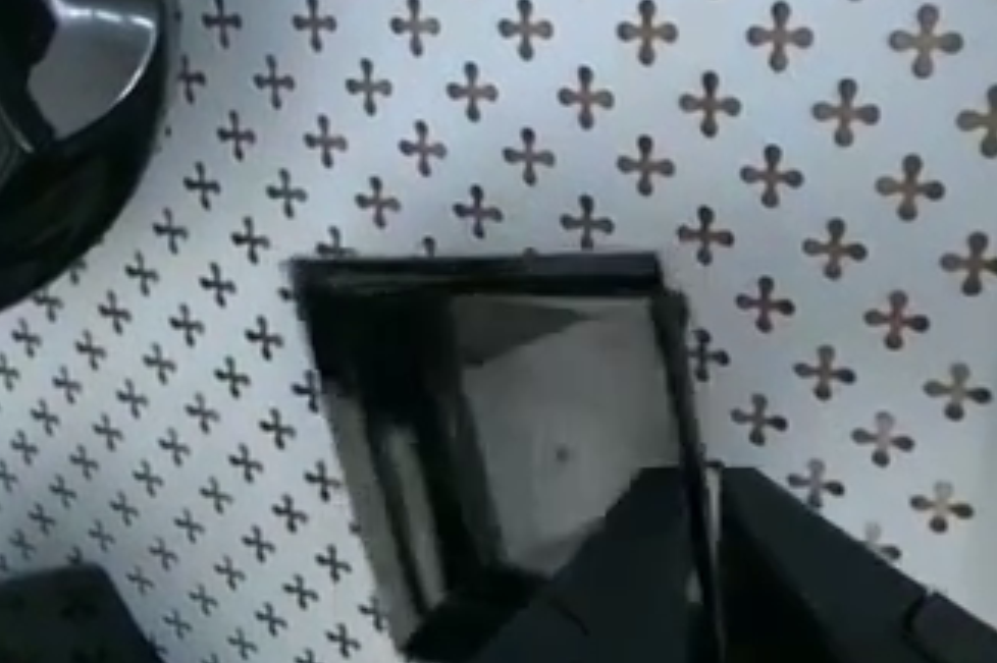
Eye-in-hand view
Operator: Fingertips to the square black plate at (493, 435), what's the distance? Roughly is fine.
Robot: 2 in
